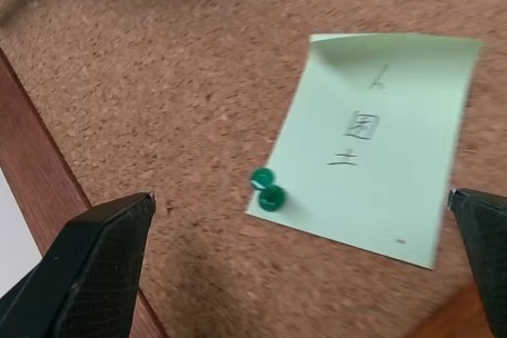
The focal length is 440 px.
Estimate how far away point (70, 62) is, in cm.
16.5
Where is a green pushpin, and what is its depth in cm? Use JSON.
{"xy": [270, 198], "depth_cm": 12.2}
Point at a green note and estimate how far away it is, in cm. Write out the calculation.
Location: (361, 155)
Edge pixels: (285, 117), (453, 154)
Apparent span = √((453 − 285)² + (154 − 117)²) = 172 px
Actual span ≈ 5.1 cm
Distance = focal length × actual span ÷ apparent span = 440 × 5.1 ÷ 172 = 13.0 cm
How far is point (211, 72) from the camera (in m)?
0.15
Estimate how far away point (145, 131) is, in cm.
14.4
